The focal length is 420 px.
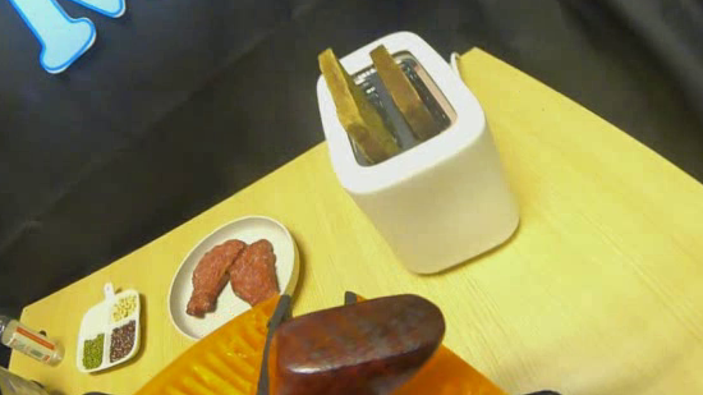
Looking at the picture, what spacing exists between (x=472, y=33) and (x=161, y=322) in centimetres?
78.7

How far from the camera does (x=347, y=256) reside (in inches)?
18.22

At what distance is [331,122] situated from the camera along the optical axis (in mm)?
354

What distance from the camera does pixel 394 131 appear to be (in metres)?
0.308

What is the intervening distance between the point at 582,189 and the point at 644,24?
1.396ft

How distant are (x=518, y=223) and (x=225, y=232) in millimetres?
381

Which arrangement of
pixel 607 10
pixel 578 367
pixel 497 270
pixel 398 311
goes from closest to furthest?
pixel 398 311 < pixel 578 367 < pixel 497 270 < pixel 607 10

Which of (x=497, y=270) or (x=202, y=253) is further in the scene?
(x=202, y=253)

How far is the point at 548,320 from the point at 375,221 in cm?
18.0

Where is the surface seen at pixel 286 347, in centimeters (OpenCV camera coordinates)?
(-1.2, 3.3, 7.4)

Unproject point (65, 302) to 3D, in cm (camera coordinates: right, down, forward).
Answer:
(-55.5, 26.9, 65.6)

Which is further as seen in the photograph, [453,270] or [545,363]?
[453,270]

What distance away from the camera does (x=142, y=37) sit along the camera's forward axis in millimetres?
516

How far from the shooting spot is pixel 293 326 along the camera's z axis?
78mm

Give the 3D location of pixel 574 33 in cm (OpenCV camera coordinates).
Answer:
(44.3, -33.3, 65.3)

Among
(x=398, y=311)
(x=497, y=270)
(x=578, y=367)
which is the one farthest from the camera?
(x=497, y=270)

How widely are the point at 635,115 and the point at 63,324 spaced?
1.184 meters

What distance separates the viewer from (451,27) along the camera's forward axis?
718 millimetres

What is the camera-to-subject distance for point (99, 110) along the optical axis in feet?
1.822

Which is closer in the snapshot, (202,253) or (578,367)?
(578,367)

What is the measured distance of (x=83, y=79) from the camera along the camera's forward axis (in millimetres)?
519

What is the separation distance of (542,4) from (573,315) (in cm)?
65.0

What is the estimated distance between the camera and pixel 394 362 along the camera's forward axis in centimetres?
6.9
